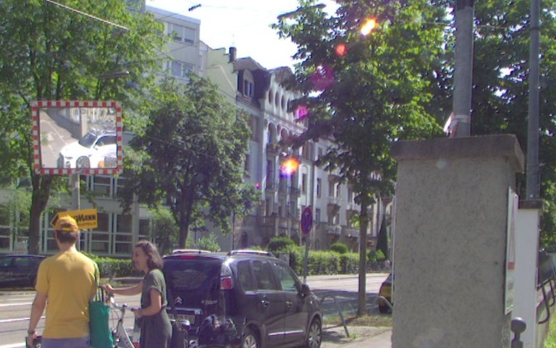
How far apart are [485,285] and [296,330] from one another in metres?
7.73

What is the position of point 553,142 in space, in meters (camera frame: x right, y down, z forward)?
(10.85, -1.08, 27.47)

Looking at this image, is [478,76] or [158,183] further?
[158,183]

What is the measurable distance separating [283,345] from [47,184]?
21.3 meters

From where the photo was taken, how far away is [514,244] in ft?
8.82

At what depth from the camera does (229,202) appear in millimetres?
42055

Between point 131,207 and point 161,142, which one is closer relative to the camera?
point 161,142

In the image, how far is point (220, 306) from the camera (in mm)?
8370

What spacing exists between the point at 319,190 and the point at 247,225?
68.8ft

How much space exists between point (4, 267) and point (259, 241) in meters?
38.9

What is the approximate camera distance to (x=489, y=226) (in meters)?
2.75

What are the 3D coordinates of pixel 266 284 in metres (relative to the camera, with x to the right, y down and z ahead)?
(-0.18, 1.56, 9.35)

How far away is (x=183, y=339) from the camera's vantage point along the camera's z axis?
18.2 ft

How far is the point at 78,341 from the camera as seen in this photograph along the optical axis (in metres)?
4.68

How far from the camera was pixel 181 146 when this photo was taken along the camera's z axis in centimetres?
3622

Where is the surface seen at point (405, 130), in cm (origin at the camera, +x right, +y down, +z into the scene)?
(320, -101, 1715)

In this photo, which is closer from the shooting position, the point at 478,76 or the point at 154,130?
the point at 478,76

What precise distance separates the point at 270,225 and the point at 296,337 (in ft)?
170

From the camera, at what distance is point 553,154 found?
27429 millimetres

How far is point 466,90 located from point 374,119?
1280 centimetres

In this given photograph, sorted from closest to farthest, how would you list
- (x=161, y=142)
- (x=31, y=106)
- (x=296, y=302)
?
(x=31, y=106), (x=296, y=302), (x=161, y=142)

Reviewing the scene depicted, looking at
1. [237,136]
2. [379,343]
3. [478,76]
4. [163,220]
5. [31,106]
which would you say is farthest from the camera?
[163,220]

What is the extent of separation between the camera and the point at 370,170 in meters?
16.6
